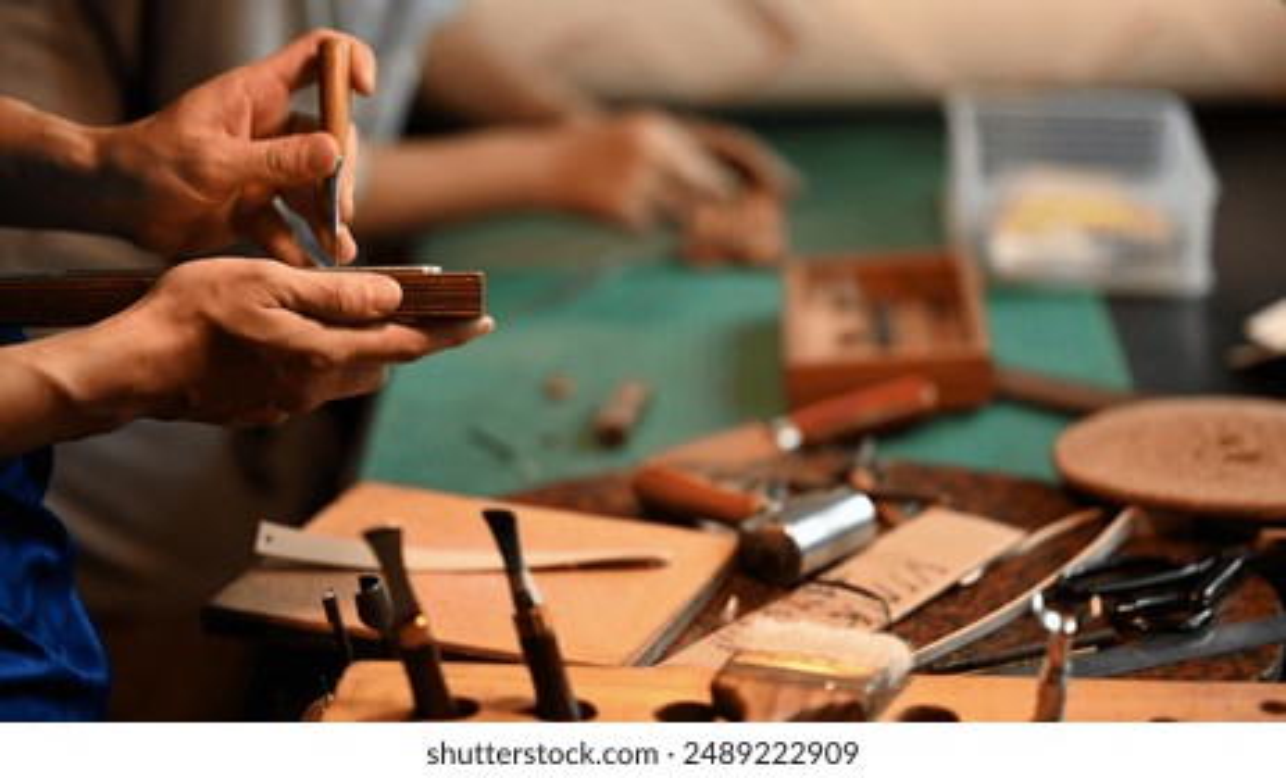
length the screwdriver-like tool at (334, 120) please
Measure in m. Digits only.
0.1
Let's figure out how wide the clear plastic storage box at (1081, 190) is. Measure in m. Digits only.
0.2
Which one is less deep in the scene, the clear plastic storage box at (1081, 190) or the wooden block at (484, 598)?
wooden block
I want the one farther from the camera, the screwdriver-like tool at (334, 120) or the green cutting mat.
green cutting mat
